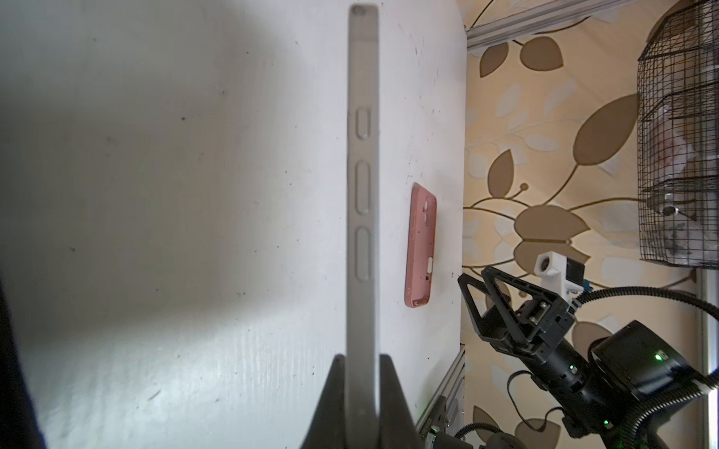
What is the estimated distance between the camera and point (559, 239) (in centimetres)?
58.1

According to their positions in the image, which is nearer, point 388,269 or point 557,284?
point 388,269

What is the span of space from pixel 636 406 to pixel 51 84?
49.5 centimetres

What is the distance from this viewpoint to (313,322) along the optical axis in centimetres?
19.7

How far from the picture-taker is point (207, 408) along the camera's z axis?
0.437ft

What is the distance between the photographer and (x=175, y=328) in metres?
0.120

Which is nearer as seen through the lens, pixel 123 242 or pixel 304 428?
pixel 123 242

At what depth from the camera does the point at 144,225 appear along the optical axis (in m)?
0.110

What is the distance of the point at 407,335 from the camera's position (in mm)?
346

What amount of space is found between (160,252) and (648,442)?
0.466m

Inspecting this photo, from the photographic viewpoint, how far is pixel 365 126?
6.6 cm

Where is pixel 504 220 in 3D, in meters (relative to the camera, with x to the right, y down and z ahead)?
(0.354, -0.010, 0.640)

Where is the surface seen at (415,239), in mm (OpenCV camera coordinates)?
(77, 19, 359)

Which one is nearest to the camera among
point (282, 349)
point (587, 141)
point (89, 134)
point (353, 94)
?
point (353, 94)

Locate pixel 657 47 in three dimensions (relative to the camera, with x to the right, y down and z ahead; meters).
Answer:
(0.540, -0.300, 0.466)

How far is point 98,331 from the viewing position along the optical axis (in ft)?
0.326

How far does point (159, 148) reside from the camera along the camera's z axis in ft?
0.372

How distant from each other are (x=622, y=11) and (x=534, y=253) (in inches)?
19.72

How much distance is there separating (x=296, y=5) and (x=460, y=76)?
0.512m

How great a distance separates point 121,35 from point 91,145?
0.042 m

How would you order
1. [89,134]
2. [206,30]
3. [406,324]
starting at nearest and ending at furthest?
[89,134] < [206,30] < [406,324]

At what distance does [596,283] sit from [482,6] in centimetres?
61.9
